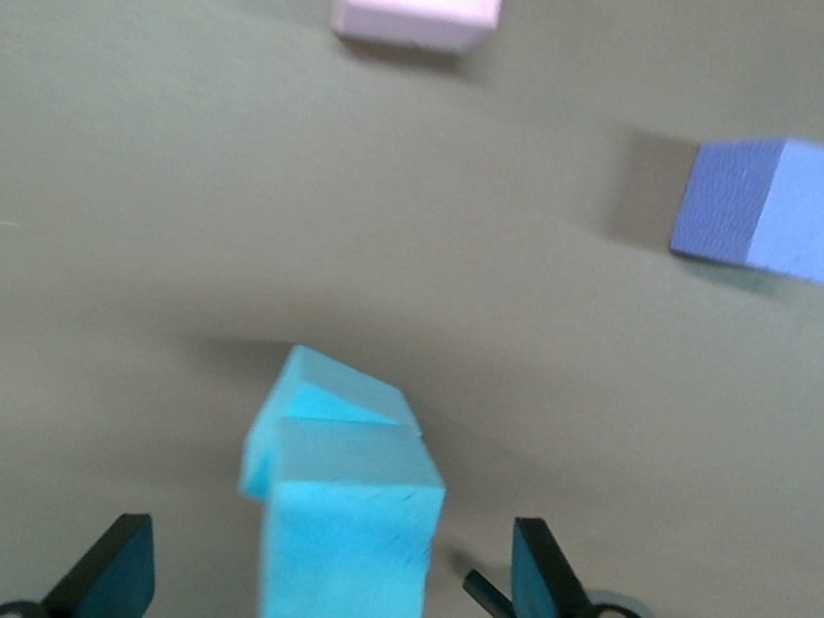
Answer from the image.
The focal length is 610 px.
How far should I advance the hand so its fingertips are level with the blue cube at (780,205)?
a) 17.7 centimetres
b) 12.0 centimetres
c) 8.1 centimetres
b

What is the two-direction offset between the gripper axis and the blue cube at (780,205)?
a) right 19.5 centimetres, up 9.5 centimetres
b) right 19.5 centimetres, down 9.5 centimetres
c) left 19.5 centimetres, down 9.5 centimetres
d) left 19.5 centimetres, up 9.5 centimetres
a

